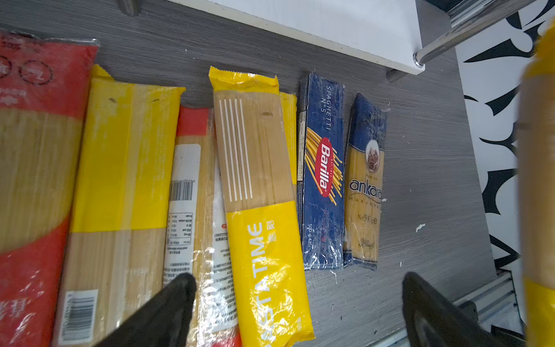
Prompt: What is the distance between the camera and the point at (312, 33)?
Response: Depth: 0.288 meters.

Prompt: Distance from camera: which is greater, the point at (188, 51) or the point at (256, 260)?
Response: That would be the point at (188, 51).

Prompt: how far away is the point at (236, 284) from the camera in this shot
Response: That's 0.239 meters.

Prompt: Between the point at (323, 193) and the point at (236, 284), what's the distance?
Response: roughly 0.152 meters

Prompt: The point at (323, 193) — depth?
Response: 0.301 meters, roughly.

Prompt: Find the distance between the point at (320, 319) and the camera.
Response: The camera is 0.313 meters from the point at (320, 319).

